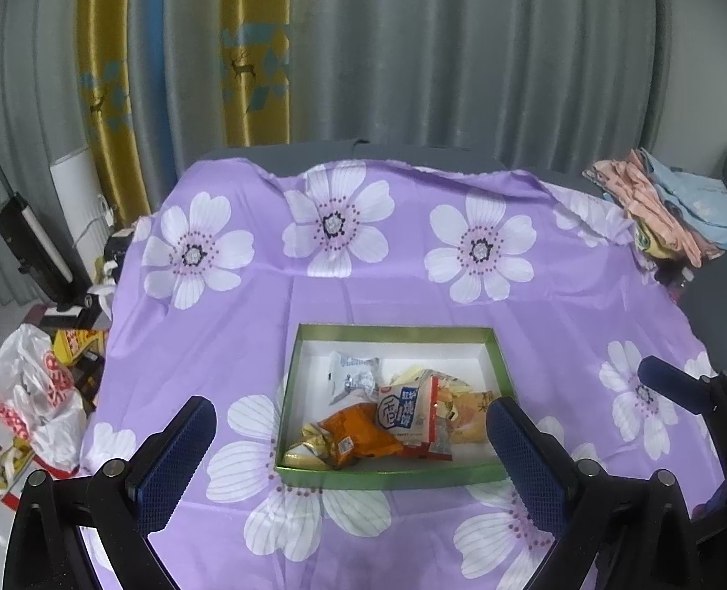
how much deeper in the frame is the point at [190, 336] than the point at [453, 493]
In cm, please. Just the number.
15.1
Check whether the distance from the camera to the point at [174, 520] exceeds 55cm.
No
Which is further off, the point at [164, 376] or the point at [142, 130]?
point at [142, 130]
How much distance separates the camera from the point at [320, 404] in cm? Just the number.
40.0
